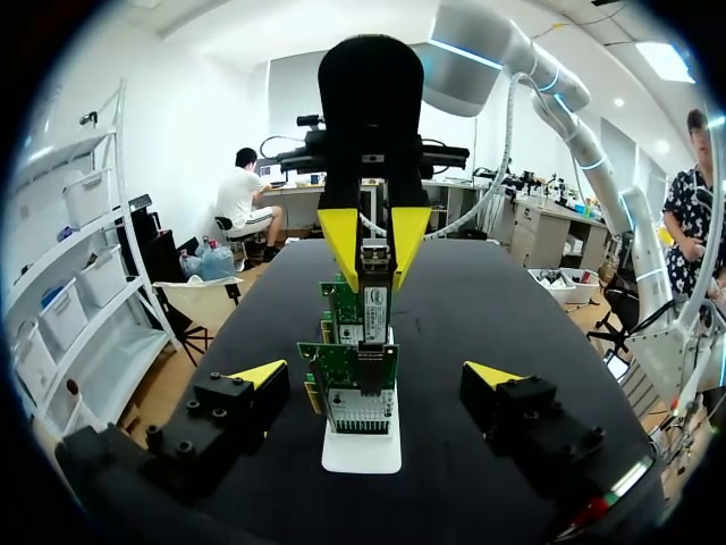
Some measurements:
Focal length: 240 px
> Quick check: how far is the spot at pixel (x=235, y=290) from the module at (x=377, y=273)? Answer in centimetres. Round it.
~85 cm
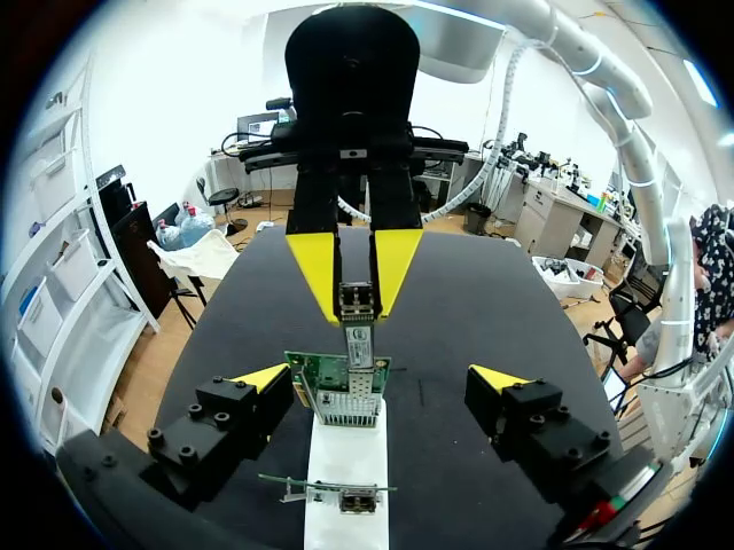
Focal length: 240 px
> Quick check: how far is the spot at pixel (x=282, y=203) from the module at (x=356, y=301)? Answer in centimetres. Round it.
~289 cm
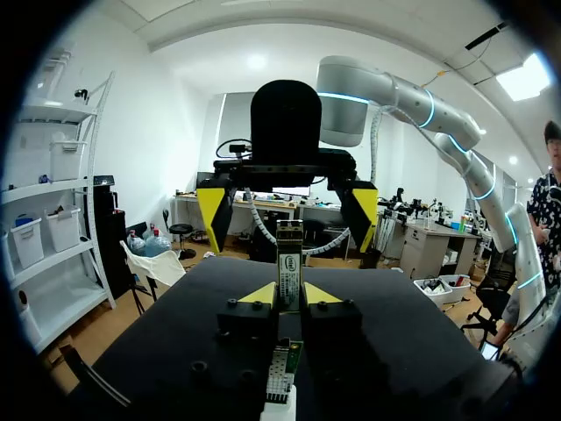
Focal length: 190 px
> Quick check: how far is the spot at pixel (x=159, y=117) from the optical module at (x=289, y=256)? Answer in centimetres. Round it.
~277 cm
